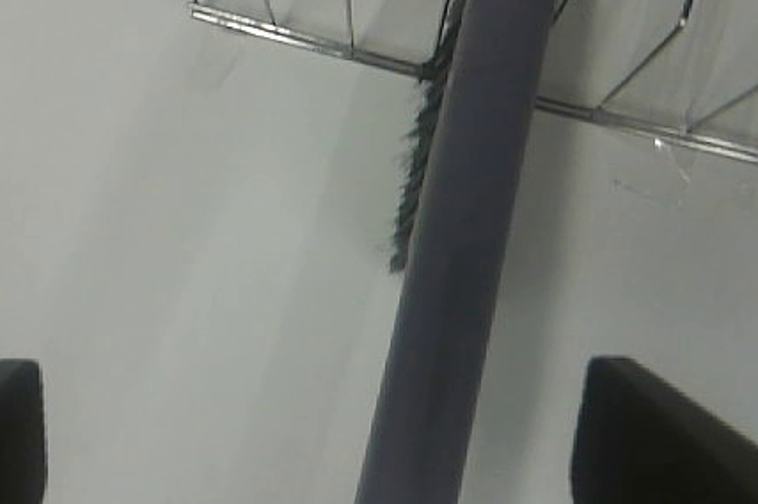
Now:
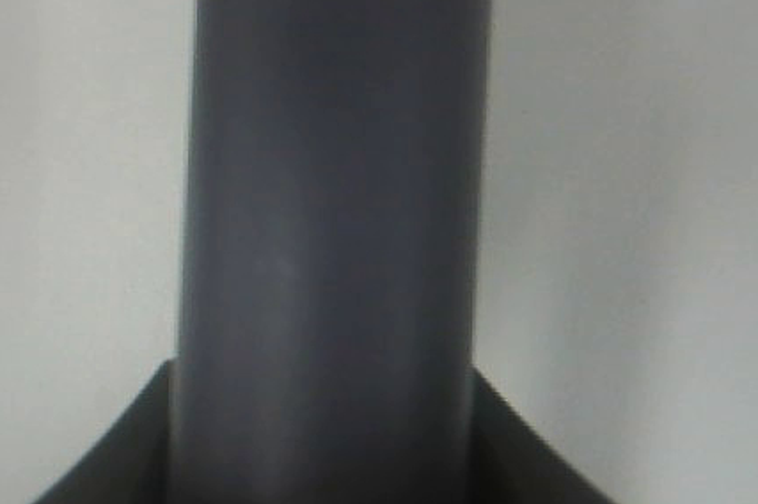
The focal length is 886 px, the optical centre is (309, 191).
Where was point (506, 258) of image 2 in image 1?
out of view
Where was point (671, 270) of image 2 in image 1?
out of view
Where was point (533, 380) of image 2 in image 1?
out of view
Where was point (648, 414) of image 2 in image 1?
out of view
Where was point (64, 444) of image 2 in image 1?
out of view
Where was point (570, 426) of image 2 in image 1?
out of view
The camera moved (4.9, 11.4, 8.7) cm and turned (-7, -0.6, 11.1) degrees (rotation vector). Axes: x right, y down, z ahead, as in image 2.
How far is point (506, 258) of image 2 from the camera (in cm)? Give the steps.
In image 1: out of view, so can't triangulate
Depth ≈ 30.4 cm
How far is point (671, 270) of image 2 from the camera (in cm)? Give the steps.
In image 1: out of view, so can't triangulate
Depth ≈ 29.8 cm
